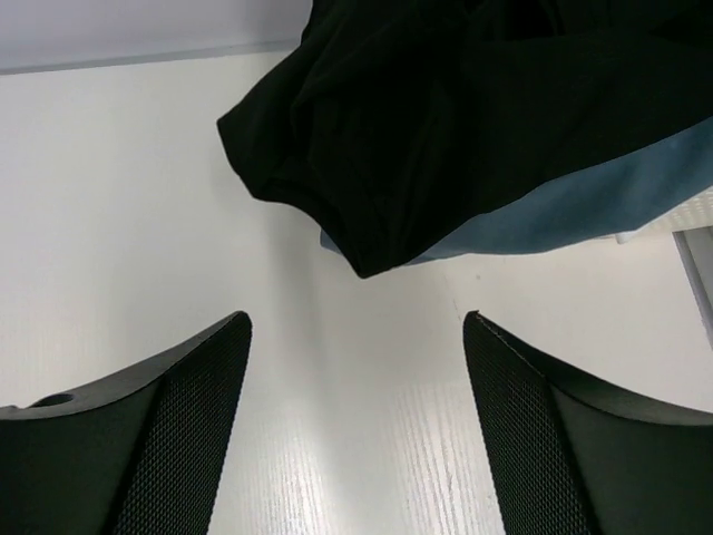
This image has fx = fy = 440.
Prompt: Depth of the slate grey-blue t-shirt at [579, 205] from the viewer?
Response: Depth: 189 mm.

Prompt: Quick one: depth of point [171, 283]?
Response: It's roughly 354 mm from the lens.

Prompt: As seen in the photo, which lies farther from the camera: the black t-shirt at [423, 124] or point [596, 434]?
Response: I think the black t-shirt at [423, 124].

